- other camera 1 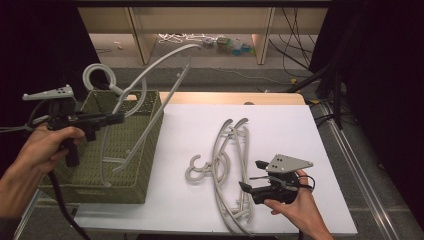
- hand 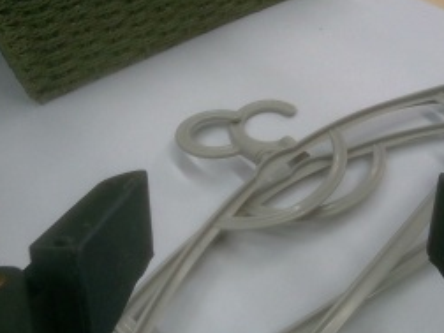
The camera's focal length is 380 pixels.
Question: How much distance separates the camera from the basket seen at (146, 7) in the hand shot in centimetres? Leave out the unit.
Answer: 36.4

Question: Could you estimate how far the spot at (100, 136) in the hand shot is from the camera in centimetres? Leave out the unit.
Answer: 32.9

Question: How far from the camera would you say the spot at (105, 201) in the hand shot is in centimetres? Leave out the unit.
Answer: 8.3

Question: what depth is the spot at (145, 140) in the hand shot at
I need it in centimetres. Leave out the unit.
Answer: 32.3

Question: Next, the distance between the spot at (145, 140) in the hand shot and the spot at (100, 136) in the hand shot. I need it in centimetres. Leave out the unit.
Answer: 3.8

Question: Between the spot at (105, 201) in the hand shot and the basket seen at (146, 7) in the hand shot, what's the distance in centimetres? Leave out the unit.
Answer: 32.3

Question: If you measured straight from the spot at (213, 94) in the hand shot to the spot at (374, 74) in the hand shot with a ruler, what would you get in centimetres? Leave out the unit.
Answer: 15.3

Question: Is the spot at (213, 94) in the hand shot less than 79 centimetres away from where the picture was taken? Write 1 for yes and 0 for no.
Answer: 1

